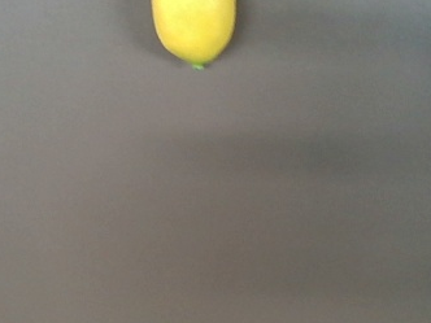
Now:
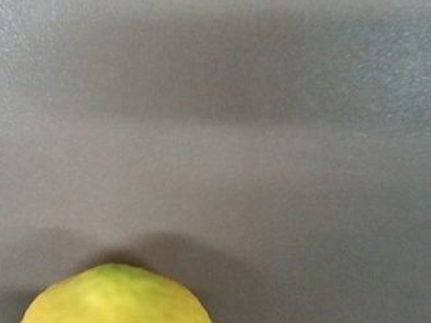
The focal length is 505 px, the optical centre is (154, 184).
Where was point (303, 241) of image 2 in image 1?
out of view
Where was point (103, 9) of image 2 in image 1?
out of view
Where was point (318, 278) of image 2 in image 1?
out of view
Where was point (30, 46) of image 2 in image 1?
out of view
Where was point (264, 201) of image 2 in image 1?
out of view
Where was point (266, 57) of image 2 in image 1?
out of view
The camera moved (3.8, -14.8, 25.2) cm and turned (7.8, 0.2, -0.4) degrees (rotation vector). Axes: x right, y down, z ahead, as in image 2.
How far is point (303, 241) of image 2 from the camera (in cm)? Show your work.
In image 1: out of view, so can't triangulate
Depth by eye ~ 16.4 cm
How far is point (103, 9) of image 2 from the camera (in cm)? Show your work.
In image 1: out of view, so can't triangulate
Depth by eye ~ 14.6 cm
